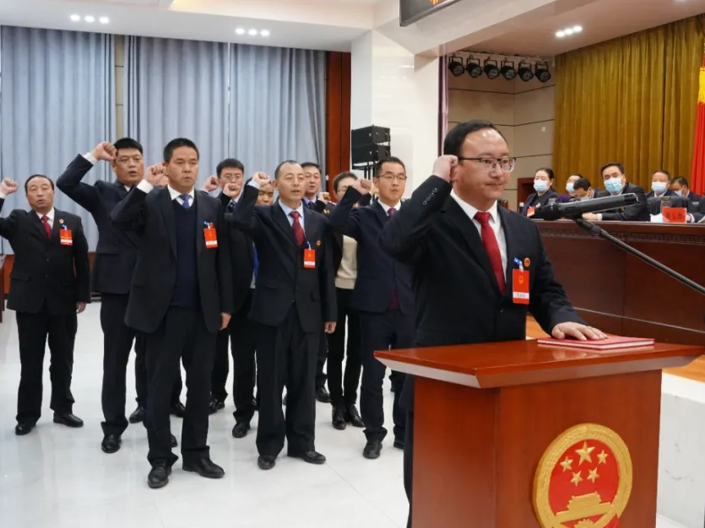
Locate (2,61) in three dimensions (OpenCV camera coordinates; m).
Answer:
(-4.30, -2.48, 8.75)

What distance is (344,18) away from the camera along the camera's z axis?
27.8ft

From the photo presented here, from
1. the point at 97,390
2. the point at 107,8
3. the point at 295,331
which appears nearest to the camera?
the point at 295,331

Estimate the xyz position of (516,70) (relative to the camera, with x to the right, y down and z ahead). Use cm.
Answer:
(259, -307, 1131)

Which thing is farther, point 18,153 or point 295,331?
point 18,153

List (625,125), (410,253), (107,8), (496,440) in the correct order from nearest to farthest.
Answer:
(496,440) < (410,253) < (107,8) < (625,125)

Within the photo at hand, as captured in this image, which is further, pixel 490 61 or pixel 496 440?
pixel 490 61

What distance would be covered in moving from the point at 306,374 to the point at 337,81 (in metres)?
7.39

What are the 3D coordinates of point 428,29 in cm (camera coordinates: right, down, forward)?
(83, -257, 779)

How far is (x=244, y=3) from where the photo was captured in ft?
26.7

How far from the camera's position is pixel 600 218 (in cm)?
478

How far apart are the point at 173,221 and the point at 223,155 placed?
22.5ft

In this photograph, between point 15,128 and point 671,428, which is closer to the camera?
point 671,428

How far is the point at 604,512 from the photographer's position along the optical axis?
1430 millimetres

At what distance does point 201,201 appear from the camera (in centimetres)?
309

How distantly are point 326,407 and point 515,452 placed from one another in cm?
312

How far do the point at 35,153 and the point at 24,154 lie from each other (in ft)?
0.42

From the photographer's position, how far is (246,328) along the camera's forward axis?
4047 mm

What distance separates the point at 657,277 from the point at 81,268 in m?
3.07

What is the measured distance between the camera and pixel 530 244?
1.86 metres

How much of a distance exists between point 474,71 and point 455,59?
38 centimetres

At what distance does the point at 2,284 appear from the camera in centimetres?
779

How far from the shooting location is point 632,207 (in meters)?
5.32
